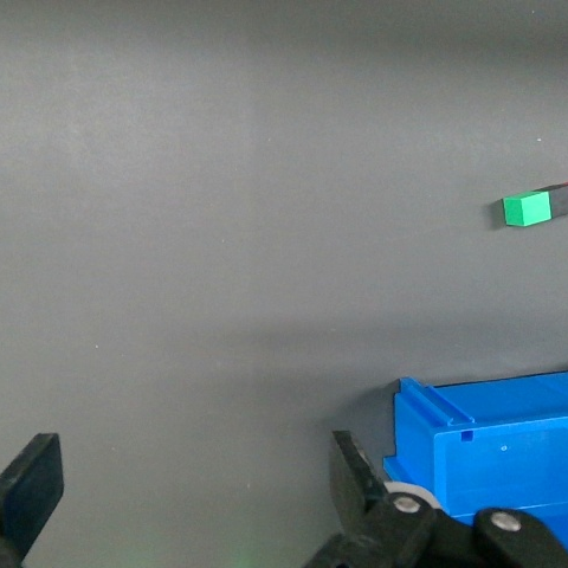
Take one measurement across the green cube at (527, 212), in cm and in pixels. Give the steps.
True size: about 3.9 cm
Opposite edges: (525, 193), (529, 225)
Size in pixels = sqrt((529 - 525)^2 + (225 - 193)^2) = 32 px
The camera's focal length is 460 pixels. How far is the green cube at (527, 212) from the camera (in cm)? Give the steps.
Distance = focal length * true size / size in pixels = 460 * 3.9 / 32 = 56.1 cm
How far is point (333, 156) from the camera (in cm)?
56.5
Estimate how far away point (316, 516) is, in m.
0.652
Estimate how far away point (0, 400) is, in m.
0.600
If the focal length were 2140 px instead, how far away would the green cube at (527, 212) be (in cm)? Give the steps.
Distance = focal length * true size / size in pixels = 2140 * 3.9 / 32 = 260.8 cm
